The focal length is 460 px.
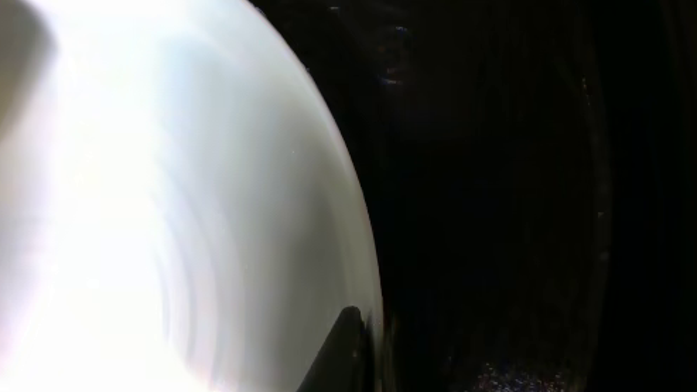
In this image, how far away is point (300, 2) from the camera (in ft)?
0.354

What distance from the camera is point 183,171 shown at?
0.355ft

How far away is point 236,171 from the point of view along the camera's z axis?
0.348ft

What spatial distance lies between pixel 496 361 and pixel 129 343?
0.277 feet

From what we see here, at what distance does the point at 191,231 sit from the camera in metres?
0.108

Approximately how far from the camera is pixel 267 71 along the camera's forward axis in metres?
0.104

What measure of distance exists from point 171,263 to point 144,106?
0.038 metres

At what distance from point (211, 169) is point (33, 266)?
0.051 metres

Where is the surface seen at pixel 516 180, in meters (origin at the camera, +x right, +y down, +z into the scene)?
(0.037, -0.003, 0.100)

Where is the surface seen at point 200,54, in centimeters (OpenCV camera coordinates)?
(-3.4, -3.3, 10.7)

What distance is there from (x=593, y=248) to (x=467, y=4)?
0.199ft

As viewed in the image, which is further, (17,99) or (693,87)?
(17,99)

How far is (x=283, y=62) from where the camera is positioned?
10.4 centimetres

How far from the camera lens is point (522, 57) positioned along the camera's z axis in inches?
3.92

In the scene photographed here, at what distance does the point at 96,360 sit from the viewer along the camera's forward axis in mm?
112

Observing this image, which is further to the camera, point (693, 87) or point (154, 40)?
point (154, 40)

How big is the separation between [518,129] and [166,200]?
8.2cm

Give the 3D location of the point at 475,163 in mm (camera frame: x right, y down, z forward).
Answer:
(28, -7, 101)

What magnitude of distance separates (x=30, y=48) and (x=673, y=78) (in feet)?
0.481

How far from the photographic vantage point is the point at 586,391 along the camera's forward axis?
96 mm
